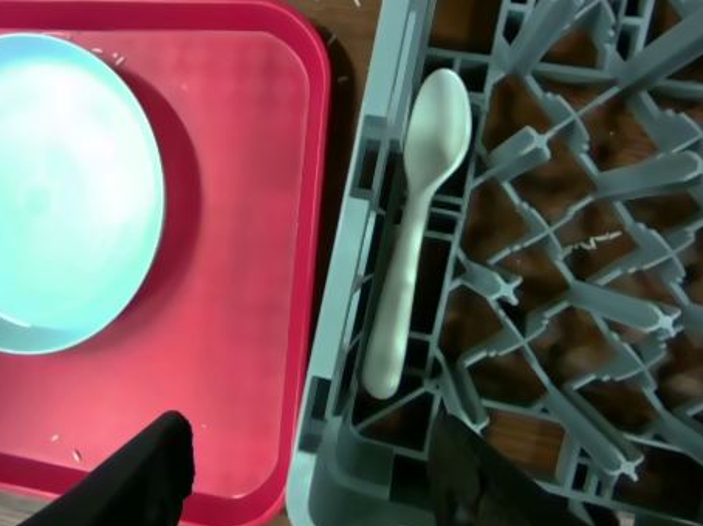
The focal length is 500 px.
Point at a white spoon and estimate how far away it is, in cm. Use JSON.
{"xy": [438, 138], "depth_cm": 23.3}
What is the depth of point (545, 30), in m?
0.193
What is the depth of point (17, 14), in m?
0.297
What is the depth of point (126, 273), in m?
0.291
